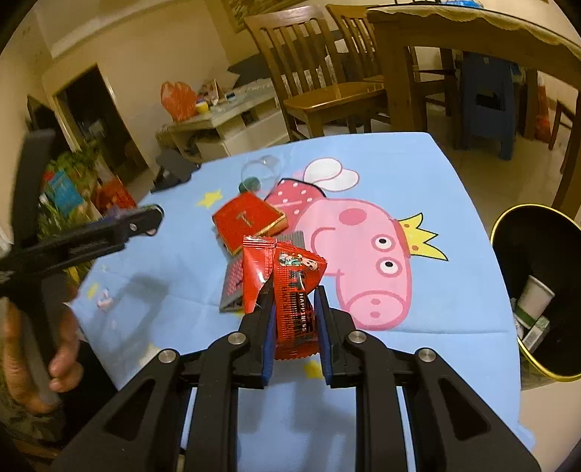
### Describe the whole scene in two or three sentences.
A black gripper is holding a shiny wrapper above a low table with a cartoon-patterned cover. An open round container stands on the floor to the right, and another gripper reaches in from the left. Wooden furniture and some clutter fill the background.

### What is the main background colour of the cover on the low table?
It is light blue.

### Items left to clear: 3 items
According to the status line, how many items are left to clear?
3 items

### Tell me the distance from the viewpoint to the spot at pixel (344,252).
7.9 inches

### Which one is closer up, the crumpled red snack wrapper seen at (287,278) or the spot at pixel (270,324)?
the spot at pixel (270,324)

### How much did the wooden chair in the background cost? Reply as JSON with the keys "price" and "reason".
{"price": null, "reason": "The photo can't show what the chair cost."}

